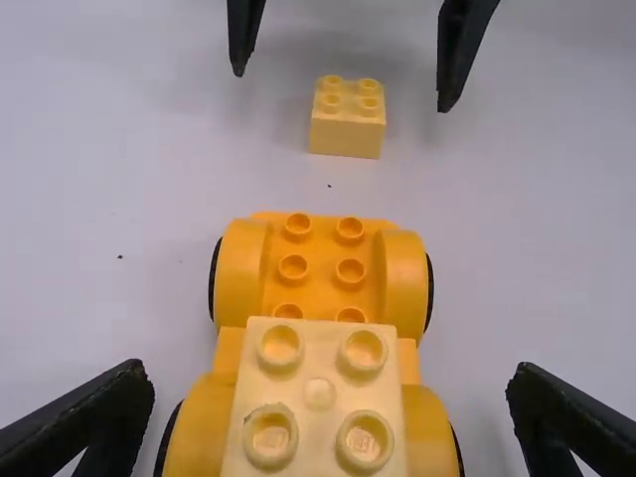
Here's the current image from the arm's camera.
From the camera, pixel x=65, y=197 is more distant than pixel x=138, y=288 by 0.9 inches.
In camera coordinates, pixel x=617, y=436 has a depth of 2.4 inches.
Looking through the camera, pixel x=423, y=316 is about 3.9 inches away.
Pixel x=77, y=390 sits 2.9 inches from the camera.
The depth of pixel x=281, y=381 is 2.9 inches.
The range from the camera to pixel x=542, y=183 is 7.1 inches.
